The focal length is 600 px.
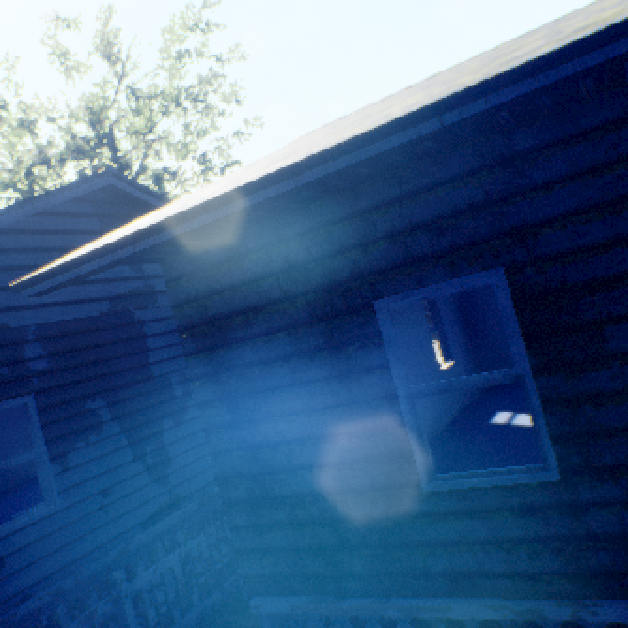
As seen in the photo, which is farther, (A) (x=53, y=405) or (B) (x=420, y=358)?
(B) (x=420, y=358)

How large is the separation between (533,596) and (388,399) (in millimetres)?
1803

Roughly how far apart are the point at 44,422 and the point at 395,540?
5.31 m

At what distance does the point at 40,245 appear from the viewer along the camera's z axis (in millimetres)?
8673

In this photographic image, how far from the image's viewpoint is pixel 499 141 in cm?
439

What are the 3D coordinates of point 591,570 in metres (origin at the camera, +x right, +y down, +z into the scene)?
(1.97, 1.84, 4.42)

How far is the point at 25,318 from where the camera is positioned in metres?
8.16

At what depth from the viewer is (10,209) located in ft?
25.1

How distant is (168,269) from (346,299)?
193 cm

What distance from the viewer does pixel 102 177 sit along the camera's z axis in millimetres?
9313

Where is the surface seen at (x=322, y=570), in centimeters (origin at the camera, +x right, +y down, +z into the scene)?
(6, 233, 544)

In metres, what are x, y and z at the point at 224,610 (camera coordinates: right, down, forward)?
(-1.26, 4.10, 8.21)

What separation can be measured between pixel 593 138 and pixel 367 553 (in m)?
3.68

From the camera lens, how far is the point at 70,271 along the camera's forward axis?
4779 mm

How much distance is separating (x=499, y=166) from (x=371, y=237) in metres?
1.08

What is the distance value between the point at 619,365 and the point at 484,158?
1708 millimetres

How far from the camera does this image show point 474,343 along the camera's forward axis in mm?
14638

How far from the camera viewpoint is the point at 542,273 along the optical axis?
4.36 meters

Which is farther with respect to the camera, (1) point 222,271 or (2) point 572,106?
(1) point 222,271

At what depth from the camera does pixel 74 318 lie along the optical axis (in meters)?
8.89

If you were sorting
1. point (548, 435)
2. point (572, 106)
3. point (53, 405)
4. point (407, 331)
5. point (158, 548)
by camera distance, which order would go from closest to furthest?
point (572, 106) → point (548, 435) → point (158, 548) → point (53, 405) → point (407, 331)

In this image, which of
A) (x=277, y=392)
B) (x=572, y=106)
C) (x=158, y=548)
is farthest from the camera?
(x=158, y=548)

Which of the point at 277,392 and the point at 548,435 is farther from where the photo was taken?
the point at 277,392
